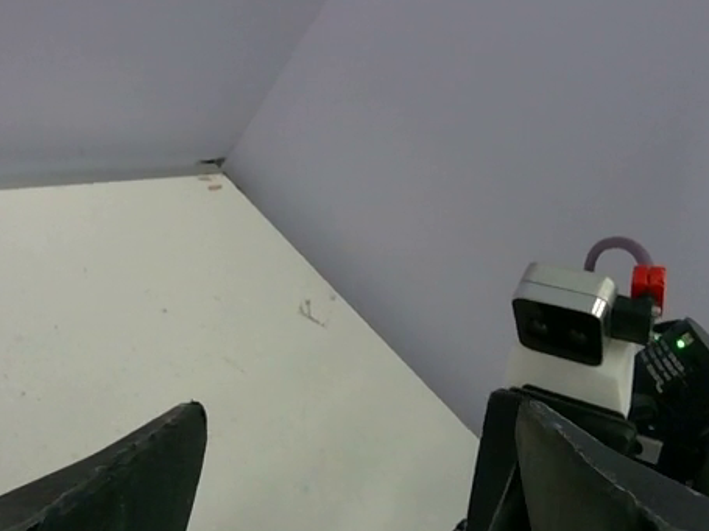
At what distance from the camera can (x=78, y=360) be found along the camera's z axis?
53.0 centimetres

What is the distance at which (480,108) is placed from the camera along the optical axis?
2.612 ft

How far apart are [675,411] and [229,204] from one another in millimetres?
681

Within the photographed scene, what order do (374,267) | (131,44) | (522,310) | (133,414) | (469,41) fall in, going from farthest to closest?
(374,267)
(469,41)
(131,44)
(133,414)
(522,310)

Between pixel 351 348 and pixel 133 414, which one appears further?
pixel 351 348

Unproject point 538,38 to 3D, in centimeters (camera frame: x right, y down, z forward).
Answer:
(22.7, -27.9, 75.0)

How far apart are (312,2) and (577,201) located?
44.4cm

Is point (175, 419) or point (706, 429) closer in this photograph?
point (175, 419)

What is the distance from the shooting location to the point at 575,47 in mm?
732

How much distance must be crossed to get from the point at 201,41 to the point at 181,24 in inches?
1.74

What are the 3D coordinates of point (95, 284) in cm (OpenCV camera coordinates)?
(-25.0, 1.9, 60.9)

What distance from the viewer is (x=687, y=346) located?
0.31 metres

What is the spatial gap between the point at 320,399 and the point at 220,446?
0.15 m

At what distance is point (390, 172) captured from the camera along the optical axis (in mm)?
869

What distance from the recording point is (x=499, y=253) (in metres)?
0.81

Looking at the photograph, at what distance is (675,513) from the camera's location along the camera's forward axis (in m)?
0.08

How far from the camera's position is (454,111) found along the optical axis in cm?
81.3

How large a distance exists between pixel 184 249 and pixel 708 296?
2.068 ft

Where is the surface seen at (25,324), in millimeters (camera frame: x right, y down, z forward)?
(-274, 50, 526)

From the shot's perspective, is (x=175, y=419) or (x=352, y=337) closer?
(x=175, y=419)

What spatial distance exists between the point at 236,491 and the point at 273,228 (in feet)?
1.48

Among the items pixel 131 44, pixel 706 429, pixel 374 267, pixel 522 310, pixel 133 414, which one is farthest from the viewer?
pixel 374 267

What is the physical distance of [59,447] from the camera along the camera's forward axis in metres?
0.46
